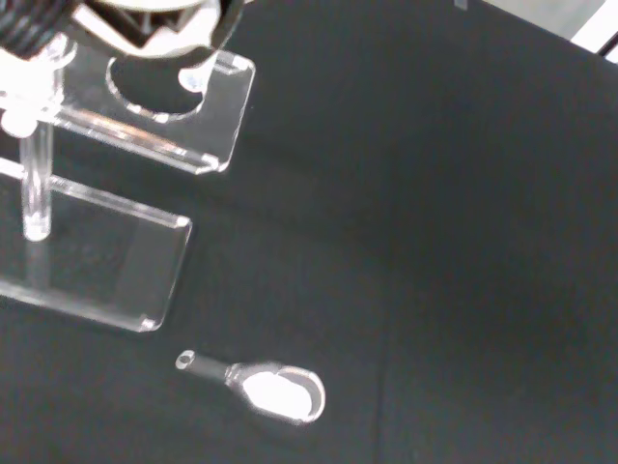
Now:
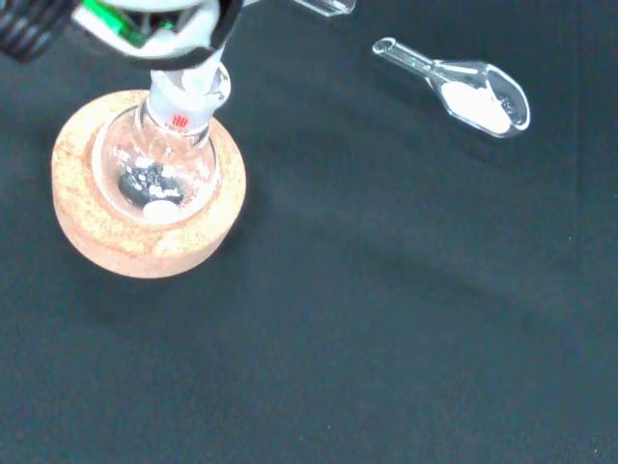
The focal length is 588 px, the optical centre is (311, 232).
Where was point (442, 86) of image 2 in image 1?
[243, 383]
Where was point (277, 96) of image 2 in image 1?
[77, 433]
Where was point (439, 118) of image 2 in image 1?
[240, 417]
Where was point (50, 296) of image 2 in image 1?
out of view
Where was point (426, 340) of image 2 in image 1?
out of view
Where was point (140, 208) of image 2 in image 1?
out of view
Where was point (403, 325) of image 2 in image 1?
out of view
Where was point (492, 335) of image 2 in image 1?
out of view
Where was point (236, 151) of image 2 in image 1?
out of view
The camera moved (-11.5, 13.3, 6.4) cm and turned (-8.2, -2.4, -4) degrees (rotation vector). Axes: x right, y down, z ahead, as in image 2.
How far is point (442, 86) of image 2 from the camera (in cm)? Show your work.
In image 1: (243, 383)
Lens distortion: small
Without the rotation = (243, 383) rotated by (8.2, 2.4, 4) degrees = (262, 291)
Parallax in y = 291 - 86 = 205 px
Pixels from centre = 291 - 232 = 59 px
Depth = (focal length * move down - pixels from centre * move ahead) / parallax = (588 * 13.3 - 59 * 6.4) / 205 = (7820.4 - 377.6) / 205 = 7442.8 / 205 = 36.3 cm
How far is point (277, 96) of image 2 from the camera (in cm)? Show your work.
In image 1: (77, 433)
Lens distortion: small
Without the rotation = (77, 433) rotated by (8.2, 2.4, 4) degrees = (103, 326)
Parallax in y = 326 - 96 = 230 px
Pixels from centre = 326 - 232 = 94 px
Depth = (focal length * move down - pixels from centre * move ahead) / parallax = (588 * 13.3 - 94 * 6.4) / 230 = (7820.4 - 601.6) / 230 = 7218.8 / 230 = 31.4 cm
